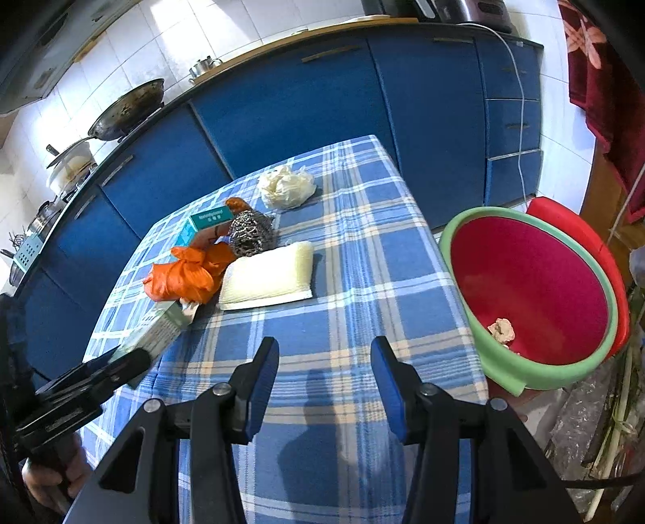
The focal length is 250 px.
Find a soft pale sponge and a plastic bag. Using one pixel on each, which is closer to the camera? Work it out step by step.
Soft pale sponge: at (272, 277), depth ≈ 19.6 cm
Plastic bag: at (283, 188), depth ≈ 26.3 cm
Comparison: 19.6 < 26.3
Closer to the camera: soft pale sponge
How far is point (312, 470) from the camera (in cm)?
11.3
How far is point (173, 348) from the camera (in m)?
0.21
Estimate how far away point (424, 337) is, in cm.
14.5
